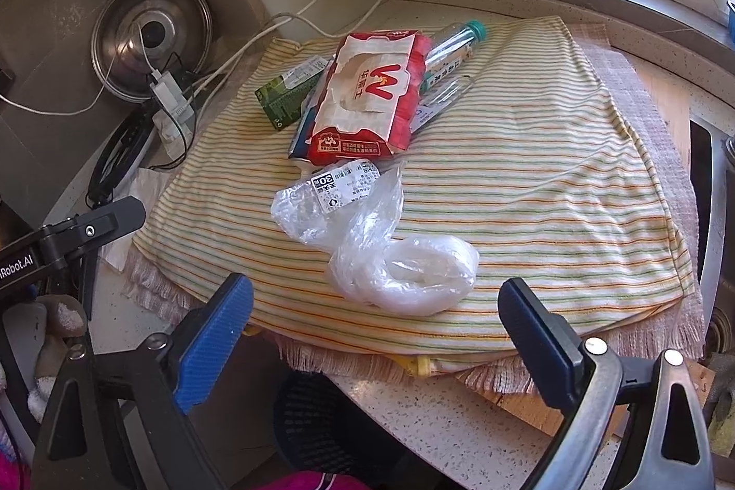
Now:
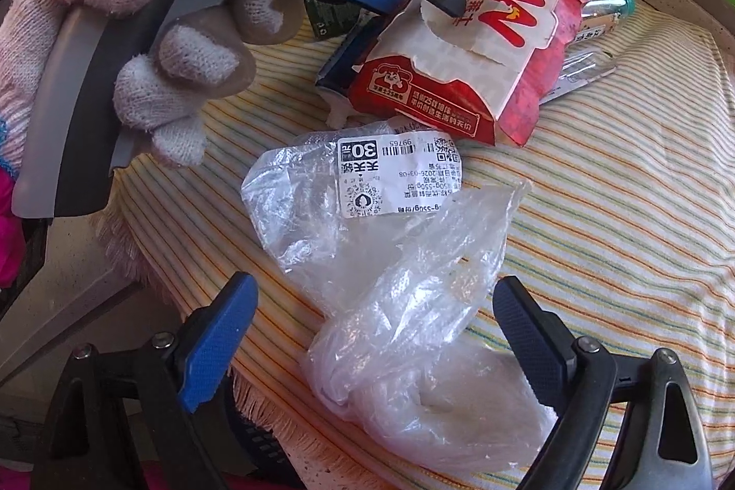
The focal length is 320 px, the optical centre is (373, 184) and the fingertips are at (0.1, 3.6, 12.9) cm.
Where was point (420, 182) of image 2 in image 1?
[359, 185]
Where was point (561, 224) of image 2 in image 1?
[447, 184]
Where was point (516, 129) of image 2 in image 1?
[399, 142]
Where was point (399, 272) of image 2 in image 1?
[357, 216]
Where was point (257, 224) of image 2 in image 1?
[284, 226]
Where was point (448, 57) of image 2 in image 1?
[354, 119]
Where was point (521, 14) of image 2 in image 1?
[387, 79]
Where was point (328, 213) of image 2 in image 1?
[318, 214]
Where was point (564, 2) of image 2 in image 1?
[412, 61]
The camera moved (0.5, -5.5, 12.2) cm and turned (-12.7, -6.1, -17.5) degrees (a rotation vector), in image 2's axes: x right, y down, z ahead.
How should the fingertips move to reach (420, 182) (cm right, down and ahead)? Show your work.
Same point in image 1: (359, 185)
Lens distortion: small
Corrected for the turn = (359, 185) rotated by (12.7, 6.1, 17.5) degrees = (404, 115)
Disparity in y = 115 − 182 = -67 px
Pixels from centre = 115 − 184 = -69 px
Depth = (focal length × move down − pixels from centre × move ahead) ÷ disparity = (320 × (-5.5) − (-69) × 12.2) ÷ (-67) = (-1760 − (-841.8)) ÷ (-67) = -918.2 ÷ (-67) = 13.7 cm
Right of the camera = (x − centre x) × depth ÷ focal length = (420 − 373) × 13.7 ÷ 320 = 2.0 cm
Down from the camera = (y − centre y) × depth ÷ focal length = (182 − 184) × 13.7 ÷ 320 = -0.1 cm
From the fingertips = (right, down, depth) − fingertips = (2.0, -0.1, 13.7) − (0.1, 3.6, 12.9) = (1.9, -3.7, 0.8) cm
Between the fingers? no
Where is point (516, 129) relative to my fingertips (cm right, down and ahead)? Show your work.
Same point in image 1: (399, 142)
Lens distortion: too large to triangulate
Depth by eye ≈ 13.8 cm
Right of the camera ≈ 6.7 cm
Down from the camera ≈ -2.6 cm
From the fingertips = (right, down, depth) − fingertips = (6.7, -2.6, 13.8) − (0.1, 3.6, 12.9) = (6.6, -6.2, 0.9) cm
Between the fingers? no
